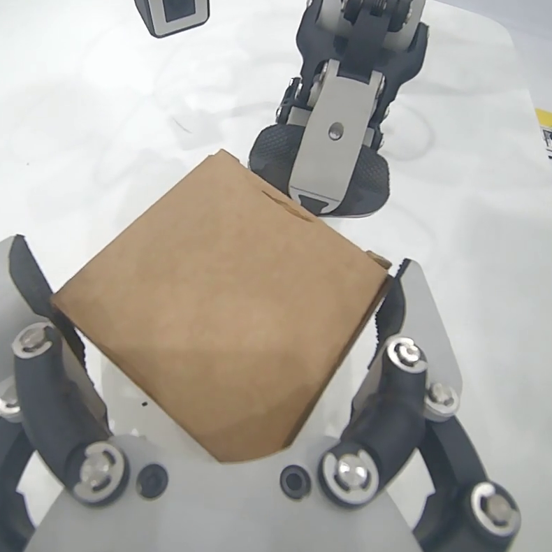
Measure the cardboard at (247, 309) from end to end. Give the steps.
Real size ≈ 8.1 cm
Opposite edges: (144, 213), (326, 383)
Size in pixels = √((326 - 144)² + (383 - 213)²) = 249 px
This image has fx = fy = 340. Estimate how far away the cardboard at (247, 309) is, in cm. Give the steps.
Distance from the camera = focal length × real size / size in pixels = 340 × 8.1 / 249 = 11.1 cm
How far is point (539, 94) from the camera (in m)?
1.390
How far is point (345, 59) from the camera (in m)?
0.120
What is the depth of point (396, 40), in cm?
12.7
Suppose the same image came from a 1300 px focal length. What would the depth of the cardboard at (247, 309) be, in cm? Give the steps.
Distance from the camera = focal length × real size / size in pixels = 1300 × 8.1 / 249 = 42.3 cm
